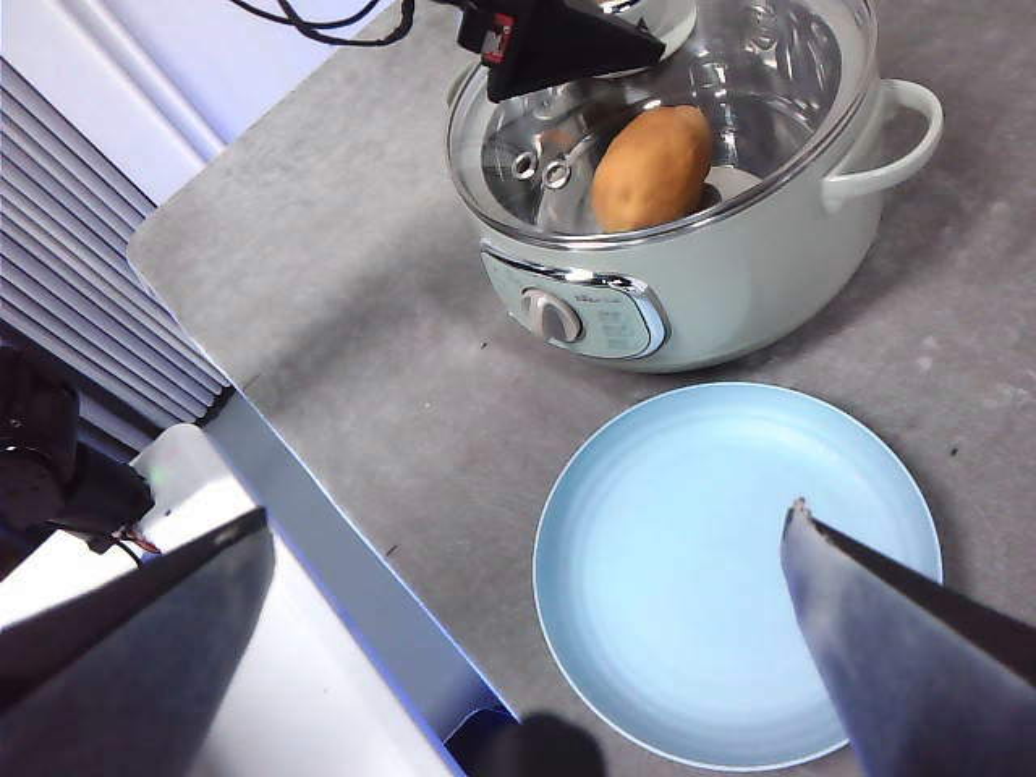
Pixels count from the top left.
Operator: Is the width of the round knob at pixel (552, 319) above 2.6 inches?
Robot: No.
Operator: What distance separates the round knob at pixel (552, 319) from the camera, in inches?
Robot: Maybe 16 inches.
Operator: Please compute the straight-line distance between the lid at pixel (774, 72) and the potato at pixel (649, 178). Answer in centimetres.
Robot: approx 12 centimetres
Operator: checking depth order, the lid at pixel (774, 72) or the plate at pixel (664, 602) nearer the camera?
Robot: The nearer one is the plate.
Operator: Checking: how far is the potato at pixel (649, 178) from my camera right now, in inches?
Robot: It's about 16 inches away.
